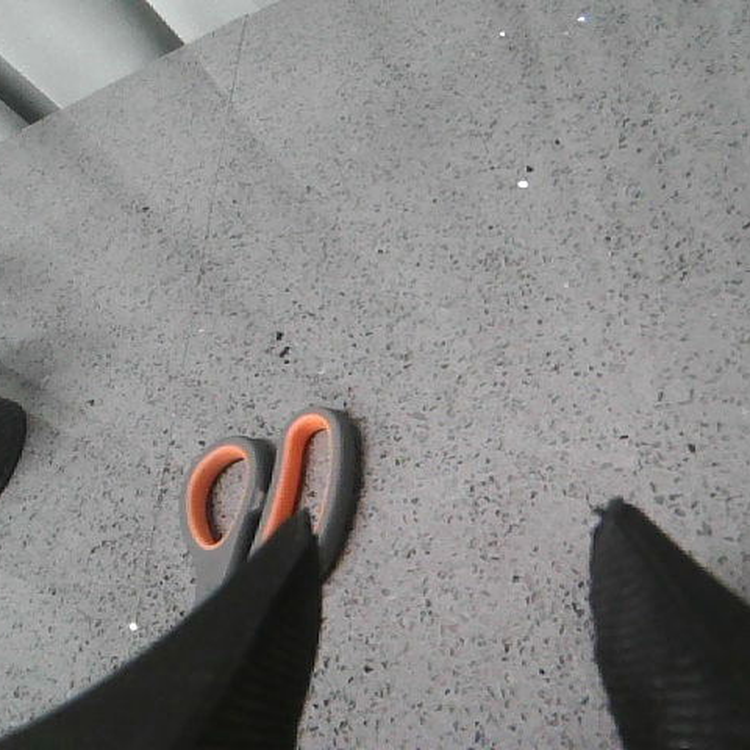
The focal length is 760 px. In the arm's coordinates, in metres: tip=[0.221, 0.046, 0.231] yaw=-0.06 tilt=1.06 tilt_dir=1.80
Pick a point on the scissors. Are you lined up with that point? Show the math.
Scissors: at (269, 503)
Spot straight below the gripper: (675, 710)
Gap right in the image ≈ -0.132 m
Gap up in the image ≈ 0.083 m
Image right, in the arm's axes = (cos(yaw), sin(yaw)) = (cos(-0.06), sin(-0.06)) = (0.998, -0.060)
Image up, in the arm's axes = (-sin(yaw), cos(yaw)) = (0.060, 0.998)
Move = gap right · image right + gap up · image up = -0.132 · (0.998, -0.060) + 0.083 · (0.060, 0.998) = (-0.127, 0.091) m
New position = tip + move = (0.221, 0.046) + (-0.127, 0.091) = (0.094, 0.137) m
Length of the move = √((-0.127)² + 0.091²) = 0.156 m
Lined up (within 0.02 m)? 0.156 ≥ 0.02, so no
